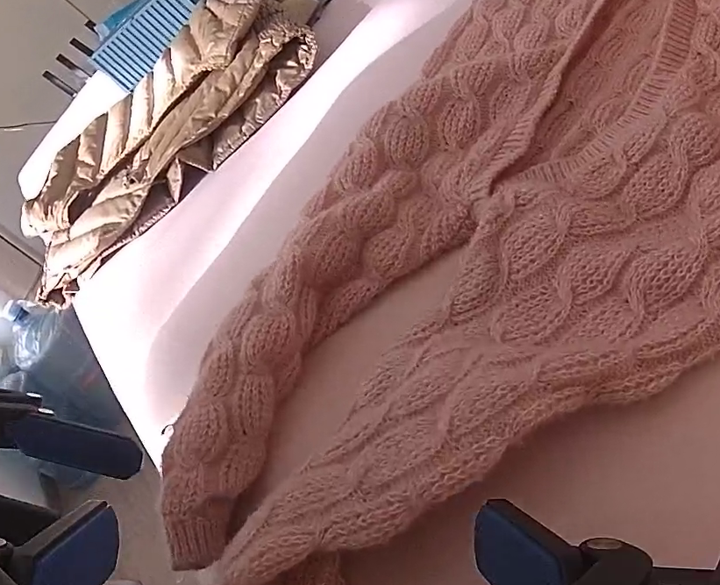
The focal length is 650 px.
(1) Which is farther from the spot the photo was taken from, the point at (572,234) or the point at (59,348)?
A: the point at (572,234) B: the point at (59,348)
Solution: B
(2) closer one? the point at (50,211) / the point at (446,361)
A: the point at (50,211) B: the point at (446,361)
Solution: B
(3) How far is the point at (488,253) from where the picture was taken?
A: 11.4 cm B: 23.5 cm
Solution: B
(4) How far do you reckon the point at (446,361) is from the point at (534,231)?
A: 1.4 cm B: 2.8 cm C: 5.6 cm D: 0.7 cm
Solution: C
(5) How long would a straight line from the point at (50,211) to the point at (59,348) be?
A: 130.2 cm B: 234.9 cm
Solution: A
(6) how far away is the point at (21,427) from the camera in this shot
A: 24.2 cm B: 41.7 cm
Solution: A
